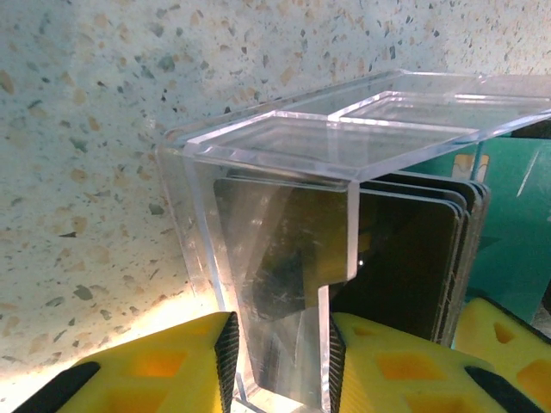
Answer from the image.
**Question:** please estimate depth for the point at column 300, row 307
Use inches.
**Answer:** 3.6 inches

**Question:** please estimate depth for the point at column 448, row 108
Use inches.
**Answer:** 3.5 inches

**Question:** please estimate depth for the point at column 60, row 290
Use inches.
**Answer:** 3.1 inches

**Question:** please estimate depth for the point at column 161, row 116
Use inches.
**Answer:** 3.1 inches

**Question:** please estimate depth for the point at column 429, row 237
Use inches.
**Answer:** 2.6 inches

**Question:** please estimate depth for the point at column 62, row 71
Use inches.
**Answer:** 2.5 inches

**Question:** Depth of the point at column 180, row 188 from the viewer in inches?
**Answer:** 3.4 inches

